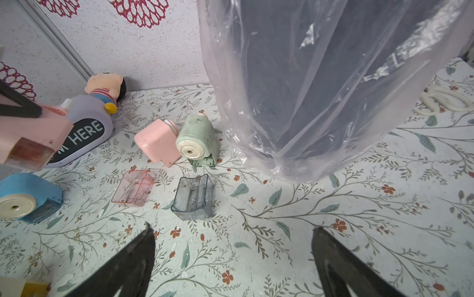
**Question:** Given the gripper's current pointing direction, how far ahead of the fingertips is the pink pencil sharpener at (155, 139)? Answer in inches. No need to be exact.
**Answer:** ~9 inches

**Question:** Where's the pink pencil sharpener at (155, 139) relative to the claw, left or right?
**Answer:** left

